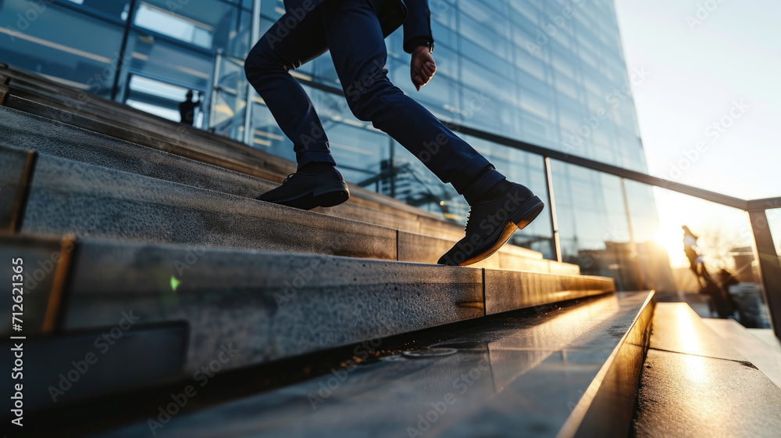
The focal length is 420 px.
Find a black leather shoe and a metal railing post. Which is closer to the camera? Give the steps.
Black leather shoe: pixel (493, 225), depth ~ 84.9 cm
Metal railing post: pixel (552, 211), depth ~ 210.0 cm
Depths: 84.9 < 210.0
Answer: black leather shoe
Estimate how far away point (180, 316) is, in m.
0.43
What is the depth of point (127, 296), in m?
0.42
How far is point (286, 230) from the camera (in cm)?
80.2
